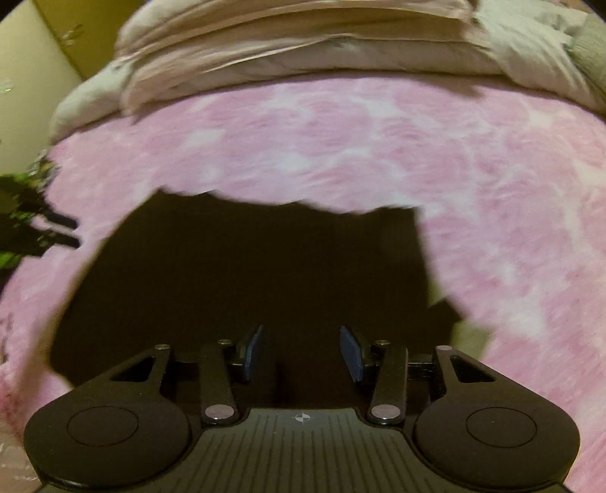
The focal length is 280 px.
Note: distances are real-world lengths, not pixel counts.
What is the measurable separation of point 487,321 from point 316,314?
0.14 m

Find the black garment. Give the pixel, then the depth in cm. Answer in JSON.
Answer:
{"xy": [242, 273], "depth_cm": 25.6}

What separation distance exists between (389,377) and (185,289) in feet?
0.78

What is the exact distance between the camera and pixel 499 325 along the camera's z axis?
0.18m

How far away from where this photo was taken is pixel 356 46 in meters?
0.35

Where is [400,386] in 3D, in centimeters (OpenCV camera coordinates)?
(2.8, 3.3, 6.6)

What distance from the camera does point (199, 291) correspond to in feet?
0.85

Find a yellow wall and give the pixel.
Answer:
(26, 87)

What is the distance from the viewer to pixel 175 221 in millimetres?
316

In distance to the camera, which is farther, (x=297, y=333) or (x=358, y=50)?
(x=358, y=50)

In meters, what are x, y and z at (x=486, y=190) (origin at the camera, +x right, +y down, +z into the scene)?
(0.198, -0.073, 0.236)

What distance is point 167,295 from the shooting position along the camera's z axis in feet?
0.88

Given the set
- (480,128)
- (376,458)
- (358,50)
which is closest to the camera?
(376,458)

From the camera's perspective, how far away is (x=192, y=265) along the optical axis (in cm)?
27.6

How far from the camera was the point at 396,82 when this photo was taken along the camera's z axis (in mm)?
348

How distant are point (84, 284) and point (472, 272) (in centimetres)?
46.6

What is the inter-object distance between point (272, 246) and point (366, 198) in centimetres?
10.2

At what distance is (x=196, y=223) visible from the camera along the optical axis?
0.990 feet

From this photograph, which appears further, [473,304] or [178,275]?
[178,275]
